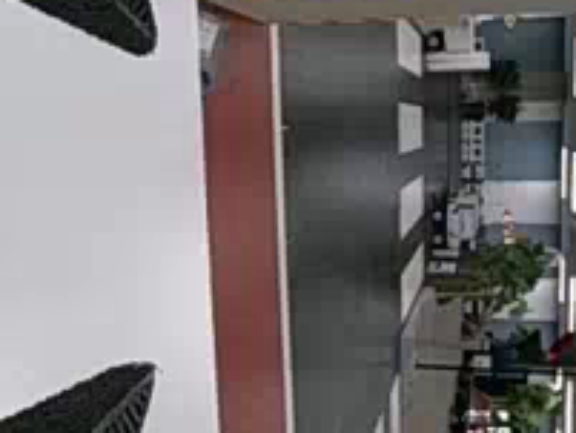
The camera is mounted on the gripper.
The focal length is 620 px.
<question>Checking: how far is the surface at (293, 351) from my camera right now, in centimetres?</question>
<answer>around 341.9 centimetres</answer>
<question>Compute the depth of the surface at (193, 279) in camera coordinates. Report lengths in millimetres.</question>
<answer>around 522 millimetres</answer>
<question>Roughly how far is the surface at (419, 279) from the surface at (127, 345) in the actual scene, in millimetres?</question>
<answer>around 7756 millimetres</answer>
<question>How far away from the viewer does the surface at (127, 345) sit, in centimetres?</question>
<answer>around 44.4 centimetres</answer>
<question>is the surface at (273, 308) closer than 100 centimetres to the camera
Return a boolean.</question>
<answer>false</answer>
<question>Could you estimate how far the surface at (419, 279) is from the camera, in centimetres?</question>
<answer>around 794.5 centimetres</answer>
